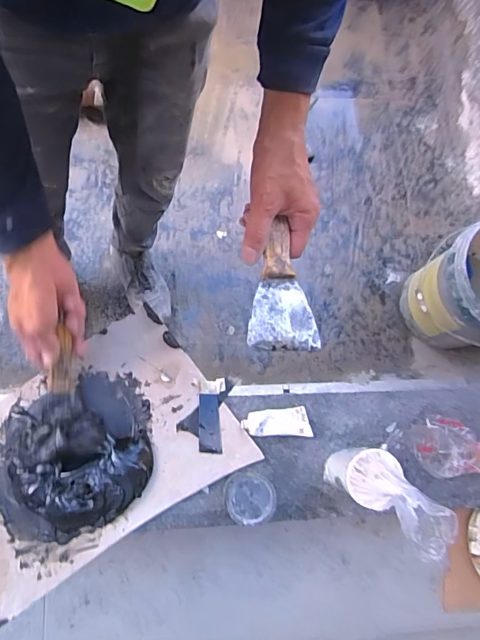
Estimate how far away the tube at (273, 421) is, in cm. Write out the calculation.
Endpoints: (241, 421), (309, 421)
Physical span ≈ 9.7 cm
Span in the image = 309 - 241 = 68 px
Focal length ≈ 430 px
Distance = focal length * physical span / span in the image = 430 * 9.7 / 68 = 61.3 cm
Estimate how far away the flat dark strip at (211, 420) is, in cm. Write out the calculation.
Endpoints: (207, 393), (210, 453)
Physical span ≈ 8.4 cm
Span in the image = sqrt((210 - 207)^2 + (453 - 393)^2) = 60 px
Distance = focal length * physical span / span in the image = 430 * 8.4 / 60 = 60.2 cm
